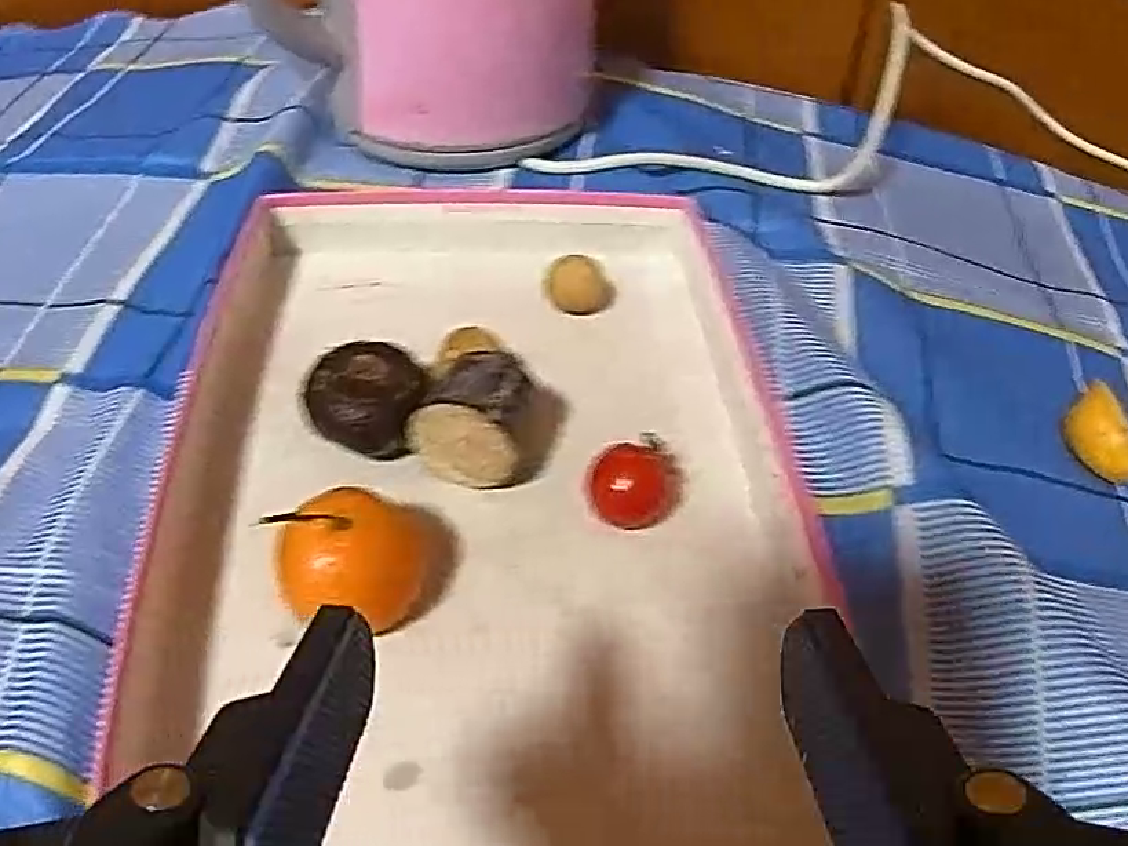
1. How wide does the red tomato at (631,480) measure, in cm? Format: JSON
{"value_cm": 2.7}
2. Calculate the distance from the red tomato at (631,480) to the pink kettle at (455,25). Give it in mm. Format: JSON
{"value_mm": 237}
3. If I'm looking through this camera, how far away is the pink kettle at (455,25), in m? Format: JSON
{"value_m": 0.361}
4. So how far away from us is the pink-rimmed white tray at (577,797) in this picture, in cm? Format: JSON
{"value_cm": 19.8}
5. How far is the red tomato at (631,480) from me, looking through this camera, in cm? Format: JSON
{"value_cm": 24.8}
